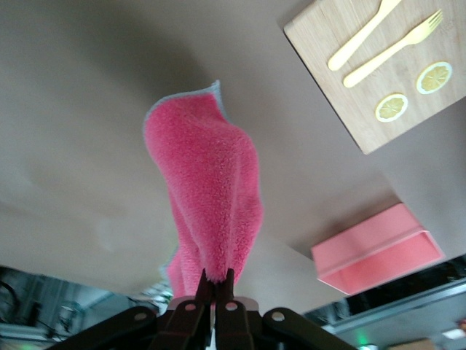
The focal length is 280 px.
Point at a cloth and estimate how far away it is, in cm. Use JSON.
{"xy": [207, 183], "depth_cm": 16.5}
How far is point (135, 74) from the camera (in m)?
0.426
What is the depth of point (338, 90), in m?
0.494
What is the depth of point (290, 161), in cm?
61.0
